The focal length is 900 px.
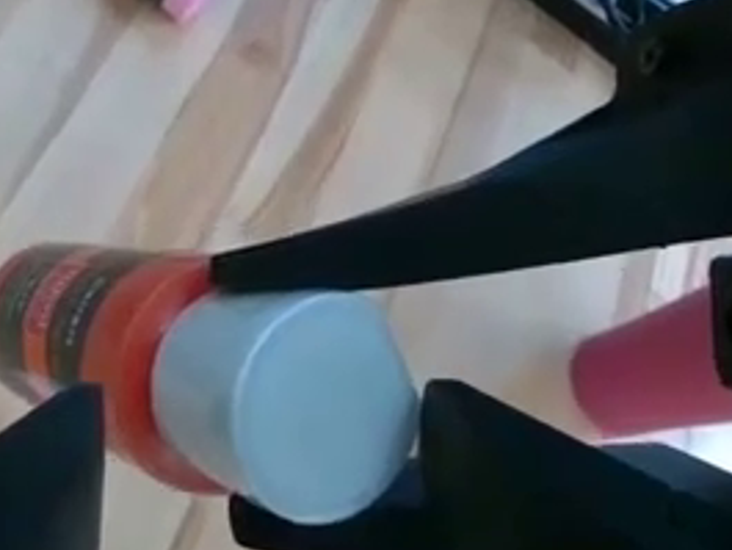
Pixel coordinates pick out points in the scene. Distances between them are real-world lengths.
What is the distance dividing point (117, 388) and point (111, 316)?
0.011 meters

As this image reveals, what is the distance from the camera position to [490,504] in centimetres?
9.4

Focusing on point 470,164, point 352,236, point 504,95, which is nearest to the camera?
point 352,236

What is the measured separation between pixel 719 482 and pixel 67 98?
353 millimetres

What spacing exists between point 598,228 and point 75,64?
36.3 cm

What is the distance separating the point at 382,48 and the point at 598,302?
0.197m

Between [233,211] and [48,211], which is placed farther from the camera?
[233,211]

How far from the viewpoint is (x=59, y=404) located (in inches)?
3.67

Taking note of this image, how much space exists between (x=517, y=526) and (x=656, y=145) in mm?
46

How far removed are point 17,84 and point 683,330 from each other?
0.343 metres

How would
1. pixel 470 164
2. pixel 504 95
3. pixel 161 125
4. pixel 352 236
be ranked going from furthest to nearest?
pixel 504 95, pixel 470 164, pixel 161 125, pixel 352 236

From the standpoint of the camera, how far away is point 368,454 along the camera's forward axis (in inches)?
4.29

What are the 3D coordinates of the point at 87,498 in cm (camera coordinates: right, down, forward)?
(-2.8, 2.3, 8.8)

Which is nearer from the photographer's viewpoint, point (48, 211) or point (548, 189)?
point (548, 189)

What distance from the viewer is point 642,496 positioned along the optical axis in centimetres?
8.2

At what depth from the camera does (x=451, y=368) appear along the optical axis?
486 millimetres

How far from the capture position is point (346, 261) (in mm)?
110

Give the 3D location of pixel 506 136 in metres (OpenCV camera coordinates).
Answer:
(0.082, -0.084, 0.572)

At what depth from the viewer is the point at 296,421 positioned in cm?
10.3

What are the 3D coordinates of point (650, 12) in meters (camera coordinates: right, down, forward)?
(0.191, -0.181, 0.665)

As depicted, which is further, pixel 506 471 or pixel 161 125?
pixel 161 125

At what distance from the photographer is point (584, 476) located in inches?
3.35

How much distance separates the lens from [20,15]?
408 millimetres
